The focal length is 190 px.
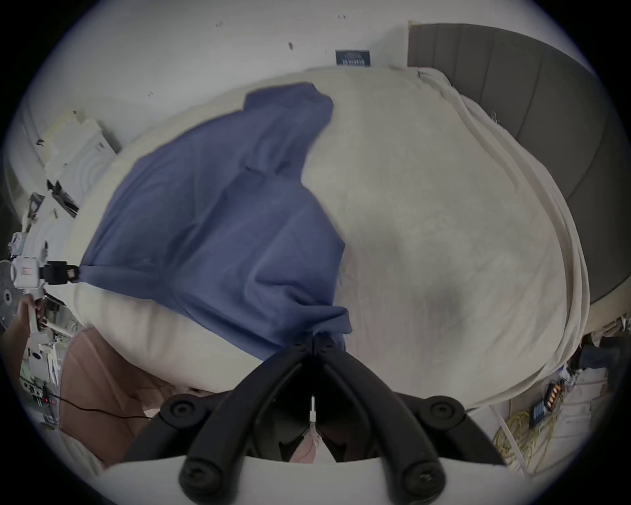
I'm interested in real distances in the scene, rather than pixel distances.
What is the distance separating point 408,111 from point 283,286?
37.5 centimetres

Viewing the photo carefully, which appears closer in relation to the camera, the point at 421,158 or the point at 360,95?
the point at 421,158

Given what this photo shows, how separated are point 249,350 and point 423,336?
0.139 metres

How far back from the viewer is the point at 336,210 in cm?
18.0

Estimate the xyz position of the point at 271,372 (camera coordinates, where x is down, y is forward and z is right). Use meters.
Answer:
(0.048, 0.064, -0.018)

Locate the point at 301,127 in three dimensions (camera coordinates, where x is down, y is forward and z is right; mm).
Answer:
(-202, 257, -23)

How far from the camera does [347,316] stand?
0.135 metres

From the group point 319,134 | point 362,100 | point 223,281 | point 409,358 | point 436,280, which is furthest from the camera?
point 362,100

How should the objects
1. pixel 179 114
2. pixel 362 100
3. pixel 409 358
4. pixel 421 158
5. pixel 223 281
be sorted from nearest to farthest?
pixel 409 358 → pixel 223 281 → pixel 421 158 → pixel 362 100 → pixel 179 114

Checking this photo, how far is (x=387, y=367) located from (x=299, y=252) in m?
0.117

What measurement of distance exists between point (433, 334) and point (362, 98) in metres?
0.432

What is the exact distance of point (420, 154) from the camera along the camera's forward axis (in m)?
0.202

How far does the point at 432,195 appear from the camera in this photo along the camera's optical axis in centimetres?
17.2

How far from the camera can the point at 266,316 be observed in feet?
0.450

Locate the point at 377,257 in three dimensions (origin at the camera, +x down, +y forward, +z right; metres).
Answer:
(0.004, 0.153, 0.053)

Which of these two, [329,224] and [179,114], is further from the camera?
[179,114]

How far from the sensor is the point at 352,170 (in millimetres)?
202

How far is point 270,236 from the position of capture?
17.2 cm

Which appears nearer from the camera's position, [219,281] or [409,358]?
[409,358]

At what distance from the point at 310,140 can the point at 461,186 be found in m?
0.214

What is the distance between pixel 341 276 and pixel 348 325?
4.1cm

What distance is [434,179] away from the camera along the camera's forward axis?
181 mm

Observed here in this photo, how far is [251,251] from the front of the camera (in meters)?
0.169
